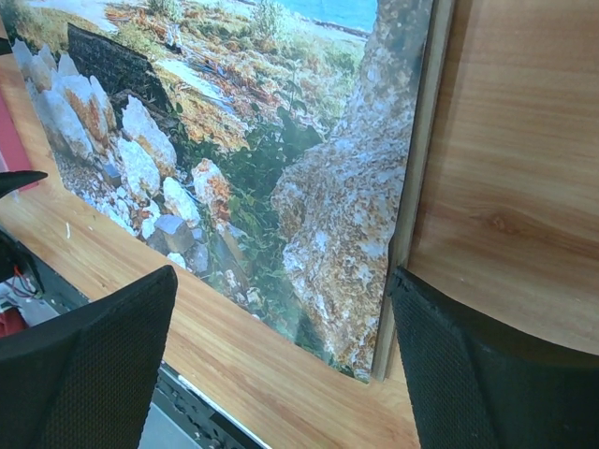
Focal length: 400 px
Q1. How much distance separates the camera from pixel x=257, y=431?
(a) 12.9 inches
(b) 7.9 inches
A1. (a)

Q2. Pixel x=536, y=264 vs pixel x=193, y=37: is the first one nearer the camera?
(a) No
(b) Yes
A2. (b)

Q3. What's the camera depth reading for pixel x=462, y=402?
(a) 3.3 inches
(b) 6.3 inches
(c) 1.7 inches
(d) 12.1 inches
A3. (a)

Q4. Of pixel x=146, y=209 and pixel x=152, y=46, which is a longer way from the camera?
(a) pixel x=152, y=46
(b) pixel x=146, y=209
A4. (b)

